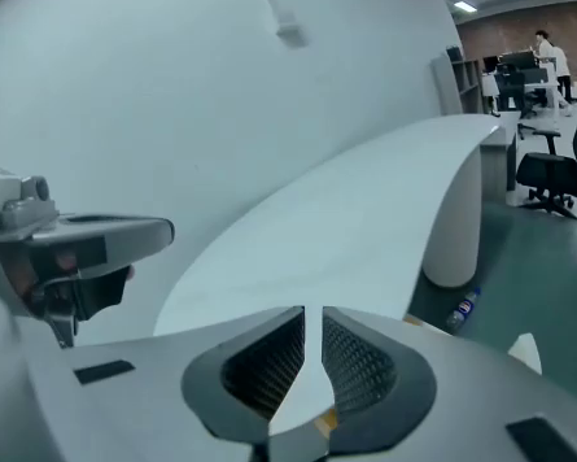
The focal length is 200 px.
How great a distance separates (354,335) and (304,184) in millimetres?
590

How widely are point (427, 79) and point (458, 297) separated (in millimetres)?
1345

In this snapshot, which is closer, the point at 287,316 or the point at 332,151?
the point at 287,316

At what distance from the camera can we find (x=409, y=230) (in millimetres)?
254

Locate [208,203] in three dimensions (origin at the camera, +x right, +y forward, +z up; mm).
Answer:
(-274, 652, 90)

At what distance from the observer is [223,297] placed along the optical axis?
350 mm

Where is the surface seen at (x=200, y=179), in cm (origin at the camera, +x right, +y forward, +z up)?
(-29.5, 62.2, 16.3)

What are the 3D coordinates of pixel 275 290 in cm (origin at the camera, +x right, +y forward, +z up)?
(-2.1, 30.4, -9.1)

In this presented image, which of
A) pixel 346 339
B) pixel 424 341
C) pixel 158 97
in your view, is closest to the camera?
pixel 424 341

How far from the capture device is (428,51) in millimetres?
814

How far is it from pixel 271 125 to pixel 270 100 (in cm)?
9.2

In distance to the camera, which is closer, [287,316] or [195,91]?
[287,316]

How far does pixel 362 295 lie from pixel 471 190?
62.7 centimetres

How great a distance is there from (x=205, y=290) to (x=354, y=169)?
1.634 ft

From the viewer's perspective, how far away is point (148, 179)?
0.558m

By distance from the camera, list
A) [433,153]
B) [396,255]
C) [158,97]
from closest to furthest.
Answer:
1. [396,255]
2. [433,153]
3. [158,97]

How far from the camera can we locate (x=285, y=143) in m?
0.693

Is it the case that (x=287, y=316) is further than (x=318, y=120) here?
No

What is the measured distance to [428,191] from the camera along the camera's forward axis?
0.294 metres

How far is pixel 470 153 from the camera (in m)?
0.315

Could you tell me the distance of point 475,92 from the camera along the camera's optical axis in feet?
3.053

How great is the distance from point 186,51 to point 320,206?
67.4 centimetres

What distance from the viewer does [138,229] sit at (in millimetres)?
132
